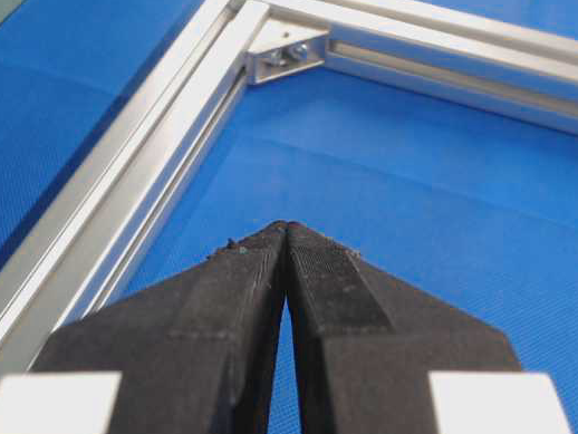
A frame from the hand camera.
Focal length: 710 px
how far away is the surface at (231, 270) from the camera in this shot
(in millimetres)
roughly 108 mm
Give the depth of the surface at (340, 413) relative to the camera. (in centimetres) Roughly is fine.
roughly 7 cm
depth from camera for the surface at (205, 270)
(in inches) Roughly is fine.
roughly 4 in
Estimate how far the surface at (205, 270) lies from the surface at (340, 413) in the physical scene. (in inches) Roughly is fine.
roughly 2 in
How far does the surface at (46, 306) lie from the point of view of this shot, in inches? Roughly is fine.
roughly 9 in
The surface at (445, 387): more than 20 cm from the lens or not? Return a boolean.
false
